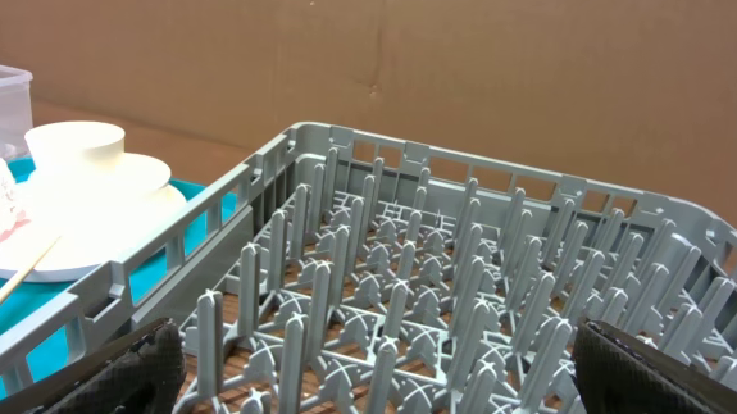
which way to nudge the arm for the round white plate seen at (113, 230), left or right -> The answer is left.
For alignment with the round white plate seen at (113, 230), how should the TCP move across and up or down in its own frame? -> You'd move 9.4 in left and 4.5 in down.
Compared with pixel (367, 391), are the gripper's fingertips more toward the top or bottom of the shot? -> The gripper's fingertips are nearer the top of the shot than pixel (367, 391).
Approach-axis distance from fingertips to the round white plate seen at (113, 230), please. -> 9.7 in forward.
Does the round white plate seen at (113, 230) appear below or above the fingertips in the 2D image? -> The round white plate seen at (113, 230) appears above the fingertips in the 2D image.
